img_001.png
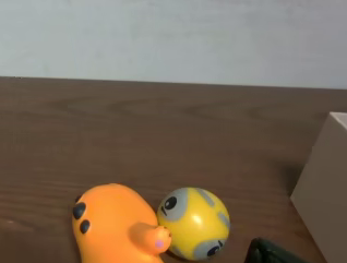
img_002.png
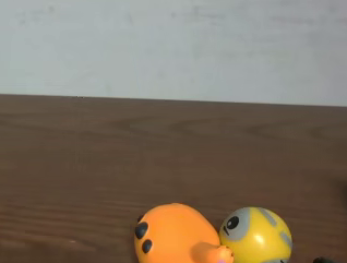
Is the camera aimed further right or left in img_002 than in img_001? left
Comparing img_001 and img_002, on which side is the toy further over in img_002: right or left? right
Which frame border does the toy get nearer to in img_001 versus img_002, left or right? left
